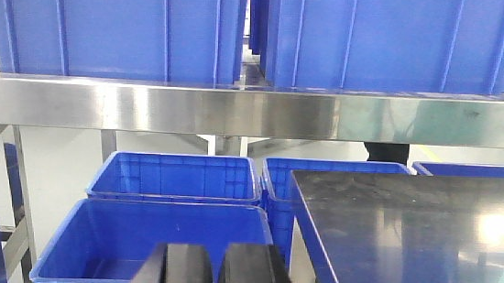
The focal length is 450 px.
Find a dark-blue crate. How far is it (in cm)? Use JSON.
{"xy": [277, 176], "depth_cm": 116.7}
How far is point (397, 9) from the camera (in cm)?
58.3
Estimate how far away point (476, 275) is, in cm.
39.5
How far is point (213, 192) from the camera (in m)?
1.19
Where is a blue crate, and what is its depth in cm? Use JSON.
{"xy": [130, 176], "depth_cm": 123.8}
